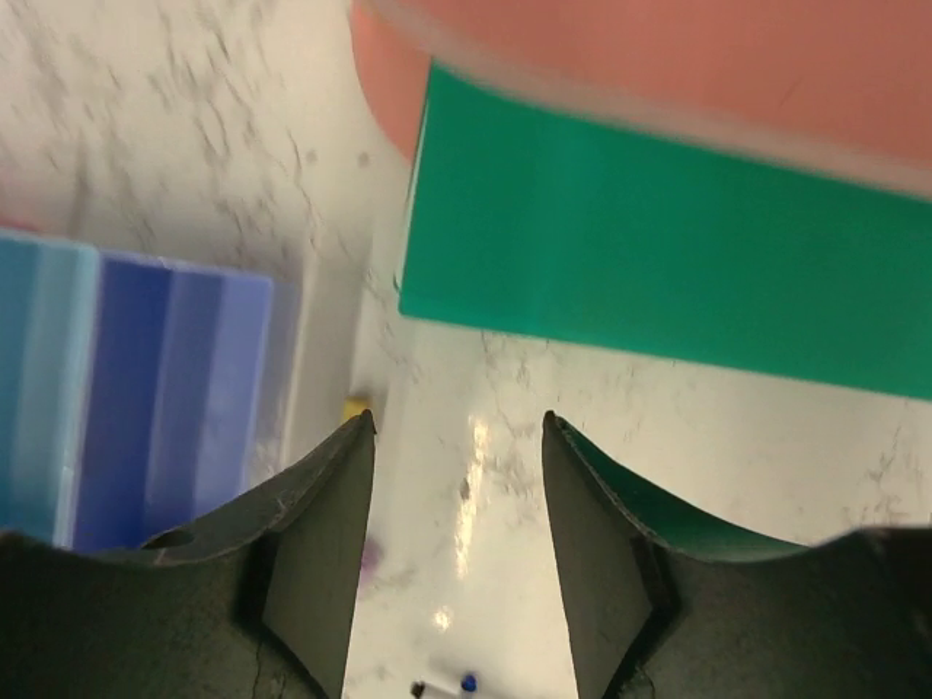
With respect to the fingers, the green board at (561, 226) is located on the right.
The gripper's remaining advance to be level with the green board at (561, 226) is 14.6 centimeters.
